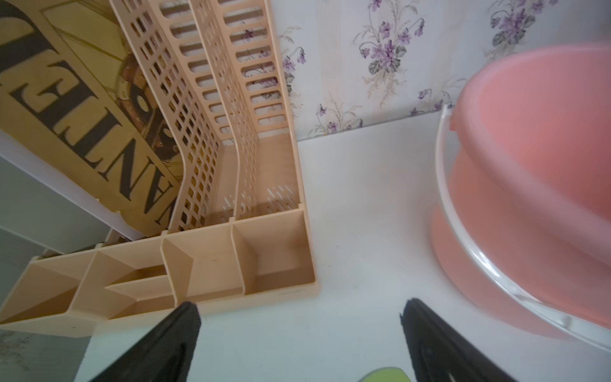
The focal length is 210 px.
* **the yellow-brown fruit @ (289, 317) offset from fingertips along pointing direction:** not in view
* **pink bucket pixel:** (535, 165)
